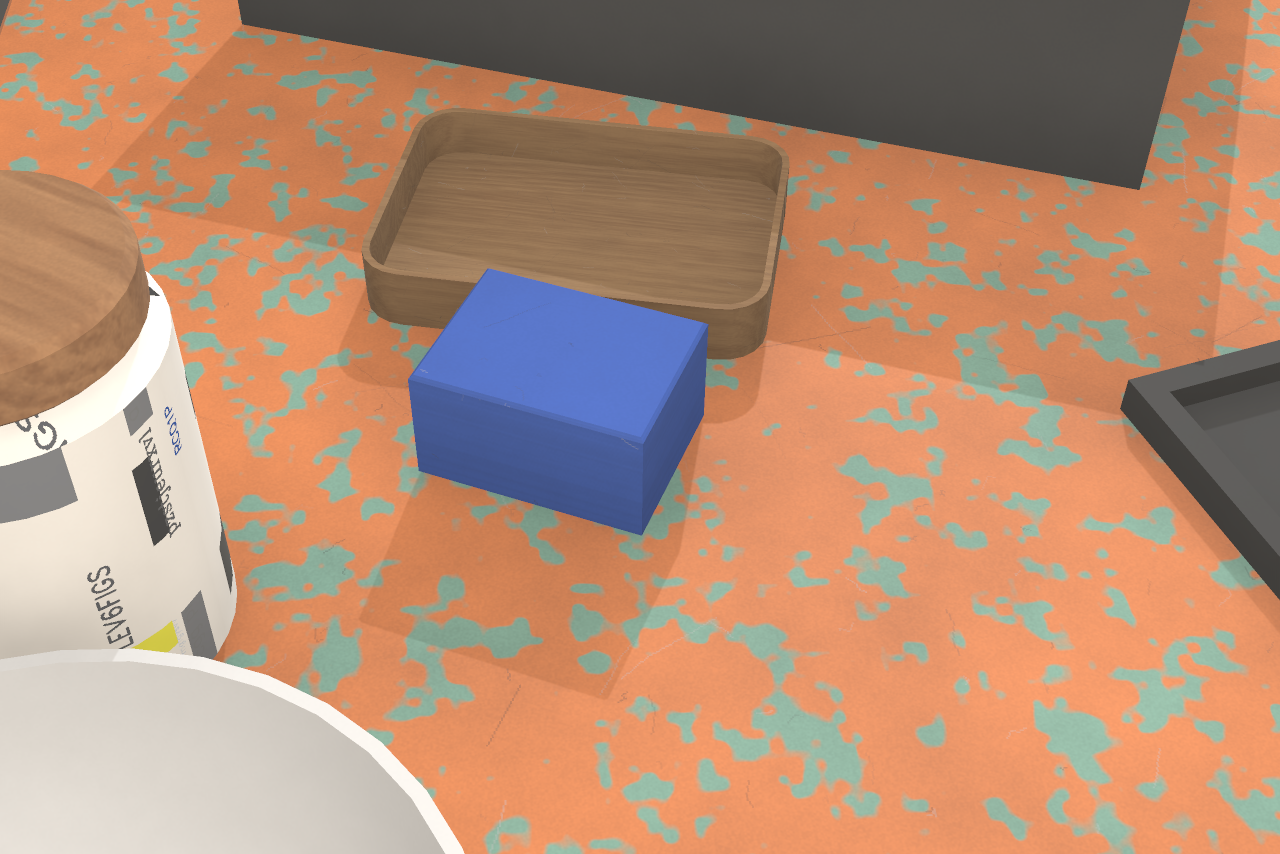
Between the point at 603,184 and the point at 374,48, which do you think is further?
the point at 374,48

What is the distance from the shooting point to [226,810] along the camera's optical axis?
31.8 centimetres

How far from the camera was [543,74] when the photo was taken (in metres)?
0.540

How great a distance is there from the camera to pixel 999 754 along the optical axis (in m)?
0.354

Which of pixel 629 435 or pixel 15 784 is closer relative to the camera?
pixel 15 784

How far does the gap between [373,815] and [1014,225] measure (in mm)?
276

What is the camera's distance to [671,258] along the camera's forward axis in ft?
1.542

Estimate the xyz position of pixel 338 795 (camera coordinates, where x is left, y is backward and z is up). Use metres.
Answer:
(0.056, -0.307, -0.068)

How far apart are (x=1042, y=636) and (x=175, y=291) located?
25.1 centimetres

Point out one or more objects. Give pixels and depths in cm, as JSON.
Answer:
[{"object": "tray", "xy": [582, 219], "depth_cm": 48.3}]

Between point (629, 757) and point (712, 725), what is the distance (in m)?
0.020

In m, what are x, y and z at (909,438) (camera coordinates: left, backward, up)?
(-0.069, -0.423, -0.003)

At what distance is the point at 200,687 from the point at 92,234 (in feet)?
0.286

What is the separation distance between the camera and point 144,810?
32.1cm

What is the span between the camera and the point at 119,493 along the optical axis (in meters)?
0.313

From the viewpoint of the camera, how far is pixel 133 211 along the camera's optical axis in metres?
0.489

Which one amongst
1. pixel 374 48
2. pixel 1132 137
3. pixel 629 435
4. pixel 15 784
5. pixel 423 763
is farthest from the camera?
pixel 374 48

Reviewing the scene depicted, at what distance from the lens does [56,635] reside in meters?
0.326
